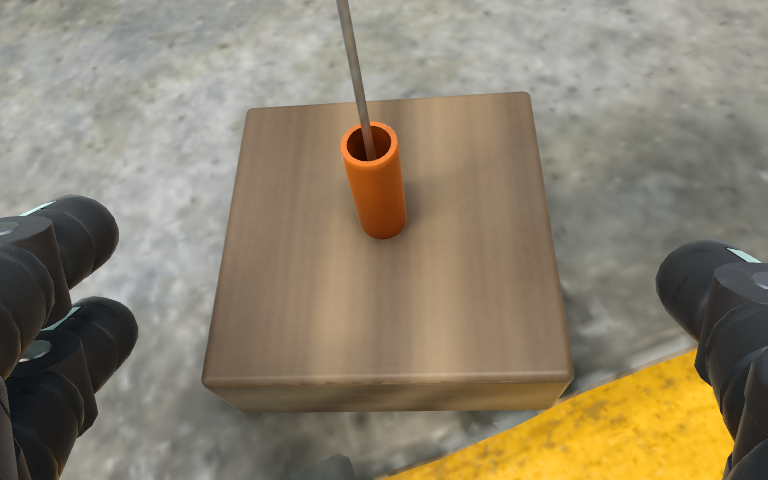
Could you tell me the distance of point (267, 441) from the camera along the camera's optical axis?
194 mm

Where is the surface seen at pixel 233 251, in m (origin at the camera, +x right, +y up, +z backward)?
(-0.050, -0.004, -0.186)

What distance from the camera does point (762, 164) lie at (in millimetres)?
228

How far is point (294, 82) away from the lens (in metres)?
0.277

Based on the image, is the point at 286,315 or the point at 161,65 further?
the point at 161,65

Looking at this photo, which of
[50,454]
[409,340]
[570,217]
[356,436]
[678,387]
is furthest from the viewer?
[678,387]

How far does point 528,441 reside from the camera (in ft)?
1.926

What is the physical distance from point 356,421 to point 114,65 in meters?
0.230

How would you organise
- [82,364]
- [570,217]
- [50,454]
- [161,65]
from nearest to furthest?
[50,454] < [82,364] < [570,217] < [161,65]

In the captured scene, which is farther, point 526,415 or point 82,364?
point 526,415

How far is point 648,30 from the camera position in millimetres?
271

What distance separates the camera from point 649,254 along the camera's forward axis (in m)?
0.214

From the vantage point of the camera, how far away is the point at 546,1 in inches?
11.33

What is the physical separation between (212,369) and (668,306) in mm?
129

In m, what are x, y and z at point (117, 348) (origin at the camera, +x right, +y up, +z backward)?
(-0.072, -0.029, -0.151)

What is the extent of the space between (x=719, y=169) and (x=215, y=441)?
0.734 ft

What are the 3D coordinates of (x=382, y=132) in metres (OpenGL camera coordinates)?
(0.000, 0.030, -0.155)

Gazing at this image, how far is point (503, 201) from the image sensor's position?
185 mm

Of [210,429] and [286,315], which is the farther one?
[210,429]

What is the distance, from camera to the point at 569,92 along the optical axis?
0.842ft

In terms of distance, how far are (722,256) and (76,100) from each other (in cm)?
29.4

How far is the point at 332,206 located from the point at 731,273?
118 mm

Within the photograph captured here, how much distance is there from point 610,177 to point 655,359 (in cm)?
7.7
